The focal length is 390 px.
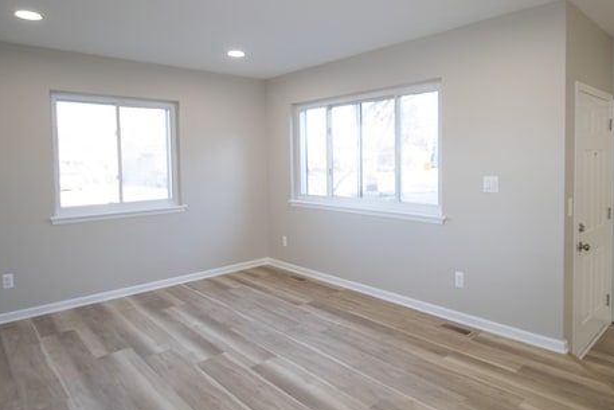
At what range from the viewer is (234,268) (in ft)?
17.8

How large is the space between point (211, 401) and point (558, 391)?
214 centimetres

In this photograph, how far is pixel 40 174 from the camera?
13.3 ft

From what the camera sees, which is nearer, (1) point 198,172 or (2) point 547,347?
(2) point 547,347

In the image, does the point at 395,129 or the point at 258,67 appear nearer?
the point at 395,129

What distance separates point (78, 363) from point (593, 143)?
170 inches

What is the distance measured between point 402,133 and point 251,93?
7.91 ft

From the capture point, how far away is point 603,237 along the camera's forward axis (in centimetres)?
330

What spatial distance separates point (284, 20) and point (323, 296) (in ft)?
9.12

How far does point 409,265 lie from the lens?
3.87 m

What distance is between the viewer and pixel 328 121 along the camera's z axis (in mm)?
4812

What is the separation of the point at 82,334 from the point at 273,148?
9.88 ft

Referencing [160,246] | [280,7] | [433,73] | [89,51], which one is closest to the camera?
[280,7]

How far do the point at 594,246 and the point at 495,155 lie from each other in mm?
1174

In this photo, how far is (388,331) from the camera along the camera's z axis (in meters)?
3.40

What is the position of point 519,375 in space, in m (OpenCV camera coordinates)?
(1.42, 1.13, 2.60)

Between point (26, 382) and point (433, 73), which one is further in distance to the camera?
point (433, 73)

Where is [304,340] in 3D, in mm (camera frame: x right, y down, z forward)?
(-6, 1092, 3305)

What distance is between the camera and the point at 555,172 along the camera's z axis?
273 cm

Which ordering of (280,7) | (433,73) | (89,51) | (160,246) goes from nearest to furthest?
1. (280,7)
2. (433,73)
3. (89,51)
4. (160,246)

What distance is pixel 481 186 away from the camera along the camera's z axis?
126 inches

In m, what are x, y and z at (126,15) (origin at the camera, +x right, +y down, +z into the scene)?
(-1.36, -1.45, 3.05)

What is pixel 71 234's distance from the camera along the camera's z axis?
14.0 feet
